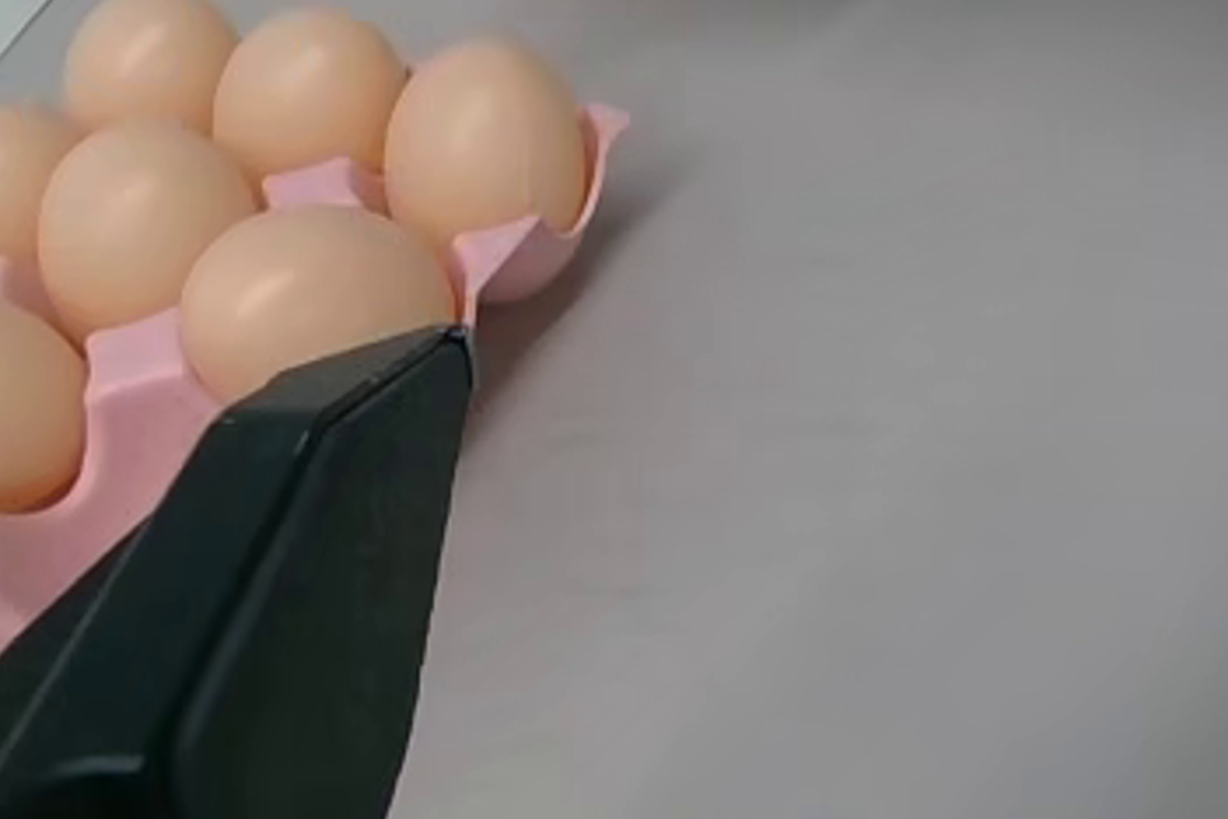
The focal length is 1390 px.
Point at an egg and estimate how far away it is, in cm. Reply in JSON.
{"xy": [141, 194], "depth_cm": 25.0}
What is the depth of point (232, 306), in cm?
22.7
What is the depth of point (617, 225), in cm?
29.6
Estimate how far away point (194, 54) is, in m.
0.294
